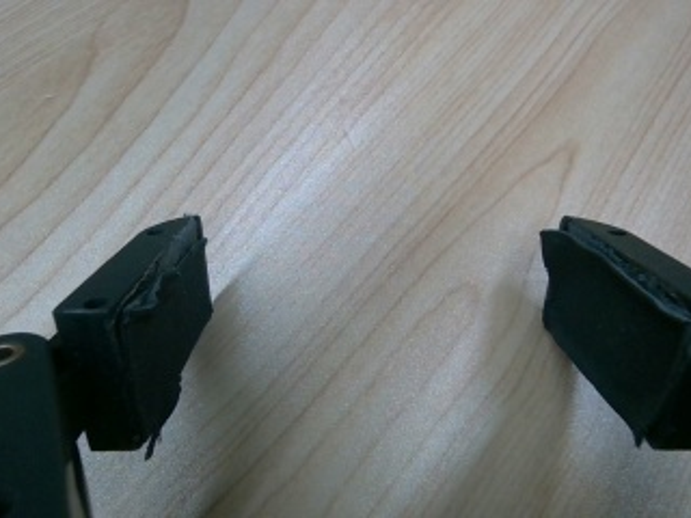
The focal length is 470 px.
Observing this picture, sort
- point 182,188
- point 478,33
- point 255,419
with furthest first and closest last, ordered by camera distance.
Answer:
point 478,33
point 182,188
point 255,419

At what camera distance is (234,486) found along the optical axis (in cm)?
8.9

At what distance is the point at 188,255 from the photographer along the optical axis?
3.17 inches

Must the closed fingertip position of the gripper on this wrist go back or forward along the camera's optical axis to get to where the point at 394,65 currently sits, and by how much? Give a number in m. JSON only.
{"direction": "forward", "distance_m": 0.022}

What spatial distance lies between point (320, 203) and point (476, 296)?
0.043 meters

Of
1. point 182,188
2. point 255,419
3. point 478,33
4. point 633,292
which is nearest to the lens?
point 633,292

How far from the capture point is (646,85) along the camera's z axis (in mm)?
131

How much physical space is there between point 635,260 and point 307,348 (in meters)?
0.063

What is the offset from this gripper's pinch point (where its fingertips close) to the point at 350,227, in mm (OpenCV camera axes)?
(-8, -10, 1)

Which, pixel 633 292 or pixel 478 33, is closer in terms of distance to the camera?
pixel 633 292

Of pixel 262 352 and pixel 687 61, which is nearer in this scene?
pixel 262 352

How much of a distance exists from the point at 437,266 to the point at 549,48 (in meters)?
0.080

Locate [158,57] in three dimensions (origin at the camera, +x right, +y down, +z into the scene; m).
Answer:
(-0.054, -0.059, 0.135)

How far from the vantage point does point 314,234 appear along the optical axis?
0.112 metres

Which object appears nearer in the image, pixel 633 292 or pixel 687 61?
pixel 633 292

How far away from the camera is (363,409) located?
9.5 cm

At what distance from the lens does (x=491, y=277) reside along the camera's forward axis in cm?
10.7

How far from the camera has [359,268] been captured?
0.354 feet

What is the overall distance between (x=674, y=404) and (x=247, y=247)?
0.086 m

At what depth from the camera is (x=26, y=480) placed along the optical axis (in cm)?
4.5

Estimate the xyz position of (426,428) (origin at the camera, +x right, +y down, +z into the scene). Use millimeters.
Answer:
(16, 34, 93)

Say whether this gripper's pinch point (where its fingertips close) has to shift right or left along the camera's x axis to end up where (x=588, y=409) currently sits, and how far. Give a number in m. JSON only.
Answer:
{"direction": "right", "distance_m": 0.040}

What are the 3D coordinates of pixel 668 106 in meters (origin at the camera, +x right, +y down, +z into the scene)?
(0.089, -0.042, 0.128)

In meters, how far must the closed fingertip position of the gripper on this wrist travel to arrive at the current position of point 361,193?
0.020

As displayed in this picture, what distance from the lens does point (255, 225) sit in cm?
11.3

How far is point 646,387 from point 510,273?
42 mm

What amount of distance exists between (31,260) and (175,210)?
35 mm
